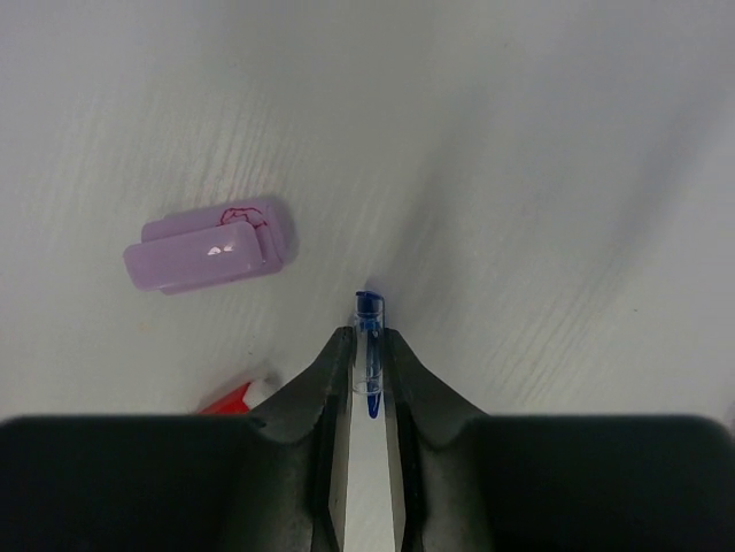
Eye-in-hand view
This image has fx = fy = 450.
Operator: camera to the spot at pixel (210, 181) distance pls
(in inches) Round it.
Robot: 5 in
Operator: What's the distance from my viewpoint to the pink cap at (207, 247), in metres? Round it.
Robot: 0.13 m
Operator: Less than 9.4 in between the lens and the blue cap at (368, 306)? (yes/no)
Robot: Yes
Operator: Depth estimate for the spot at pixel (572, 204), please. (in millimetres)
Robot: 139 mm
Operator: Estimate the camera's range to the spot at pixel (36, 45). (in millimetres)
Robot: 129 mm
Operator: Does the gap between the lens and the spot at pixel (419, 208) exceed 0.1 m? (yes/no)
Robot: Yes
